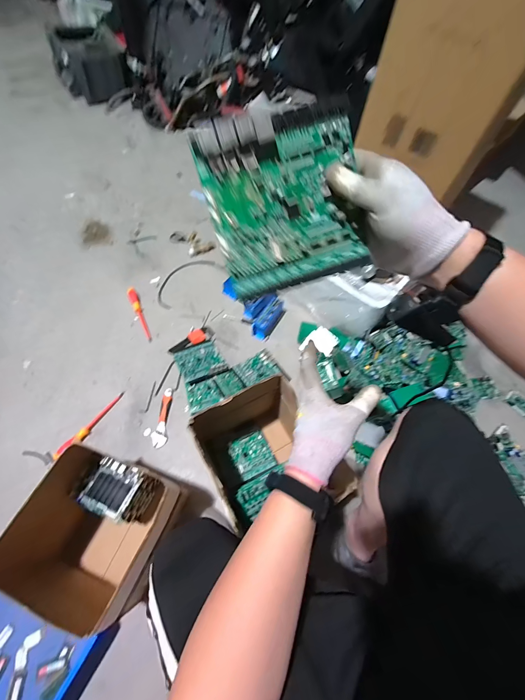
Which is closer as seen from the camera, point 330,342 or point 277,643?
point 277,643

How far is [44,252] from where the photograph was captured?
133.7 centimetres

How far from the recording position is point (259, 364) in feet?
3.456

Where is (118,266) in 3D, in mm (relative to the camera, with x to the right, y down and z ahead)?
(-625, -363, 1288)

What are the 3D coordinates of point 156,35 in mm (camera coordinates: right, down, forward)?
(-601, -1783, 1681)

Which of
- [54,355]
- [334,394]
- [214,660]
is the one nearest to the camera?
[214,660]

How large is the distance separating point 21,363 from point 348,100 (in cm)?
196.6

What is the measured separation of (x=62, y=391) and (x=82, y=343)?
0.210 metres

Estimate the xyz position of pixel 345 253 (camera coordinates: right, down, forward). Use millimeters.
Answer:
(91, -105, 324)

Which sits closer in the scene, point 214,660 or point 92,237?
point 214,660

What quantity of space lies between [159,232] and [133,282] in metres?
0.321

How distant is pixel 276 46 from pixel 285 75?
0.202 m

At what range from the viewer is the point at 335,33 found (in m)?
1.534

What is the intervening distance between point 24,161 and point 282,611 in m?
2.193

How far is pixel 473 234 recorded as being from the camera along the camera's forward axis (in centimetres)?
27.1

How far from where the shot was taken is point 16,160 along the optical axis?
156.3cm

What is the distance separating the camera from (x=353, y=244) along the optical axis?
322mm

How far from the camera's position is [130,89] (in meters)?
1.853

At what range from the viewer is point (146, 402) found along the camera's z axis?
0.983m

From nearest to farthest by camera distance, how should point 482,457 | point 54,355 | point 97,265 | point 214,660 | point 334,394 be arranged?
point 214,660 → point 482,457 → point 334,394 → point 54,355 → point 97,265

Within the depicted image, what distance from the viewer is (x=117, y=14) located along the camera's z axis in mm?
1842

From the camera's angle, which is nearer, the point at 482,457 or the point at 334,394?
the point at 482,457

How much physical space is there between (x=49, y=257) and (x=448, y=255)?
157.8 cm
